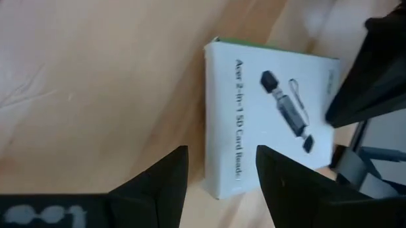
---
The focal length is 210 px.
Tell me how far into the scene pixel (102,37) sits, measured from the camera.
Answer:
Pixel (102,37) has a depth from the camera of 98 mm.
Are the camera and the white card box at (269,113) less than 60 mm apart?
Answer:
no
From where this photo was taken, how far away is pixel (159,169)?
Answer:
Relative to the camera, pixel (159,169) sits at a depth of 76 mm.
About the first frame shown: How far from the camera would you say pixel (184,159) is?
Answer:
The z-distance from the camera to pixel (184,159) is 91 mm.
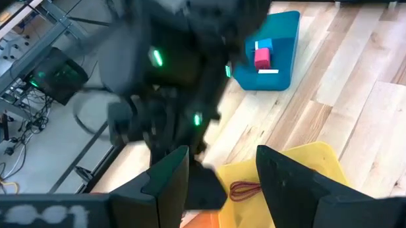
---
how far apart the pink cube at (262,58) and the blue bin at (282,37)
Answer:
The real-world distance between the pink cube at (262,58) and the blue bin at (282,37) is approximately 106 mm.
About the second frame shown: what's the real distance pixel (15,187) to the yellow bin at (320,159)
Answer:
Pixel (15,187) and the yellow bin at (320,159) sit about 2775 mm from each other.
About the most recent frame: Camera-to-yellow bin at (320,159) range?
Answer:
The camera is separated from the yellow bin at (320,159) by 357 mm.
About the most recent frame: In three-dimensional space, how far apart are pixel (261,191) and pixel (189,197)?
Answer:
A string stretched from pixel (261,191) to pixel (189,197) would measure 232 mm.
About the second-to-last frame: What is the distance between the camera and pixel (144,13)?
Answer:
Pixel (144,13) is at a depth of 106 mm.
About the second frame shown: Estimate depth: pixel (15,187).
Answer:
The distance from the camera to pixel (15,187) is 2102 mm.
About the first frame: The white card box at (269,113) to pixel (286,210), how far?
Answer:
Measured in 3D, the distance from the white card box at (269,113) to pixel (286,210) is 76 mm.
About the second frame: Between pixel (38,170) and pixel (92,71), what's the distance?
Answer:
The direct distance between pixel (38,170) and pixel (92,71) works out to 1288 mm.
